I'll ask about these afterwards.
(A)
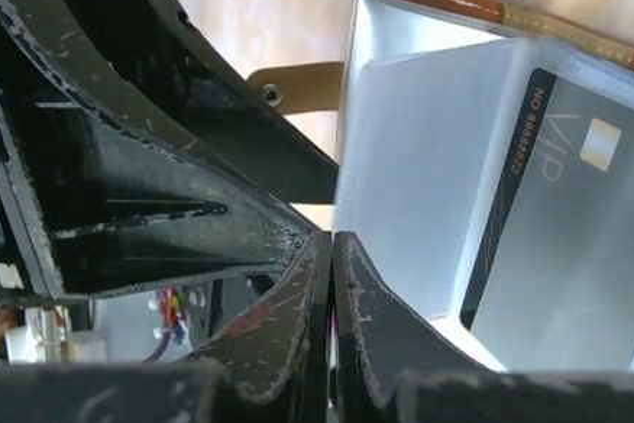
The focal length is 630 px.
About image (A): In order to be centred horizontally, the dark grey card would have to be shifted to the left.
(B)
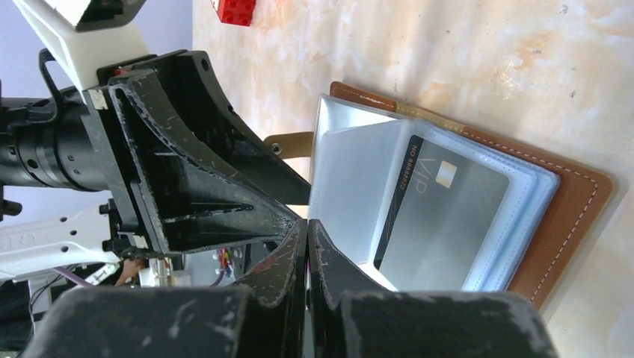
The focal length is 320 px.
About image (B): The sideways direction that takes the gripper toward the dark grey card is right.
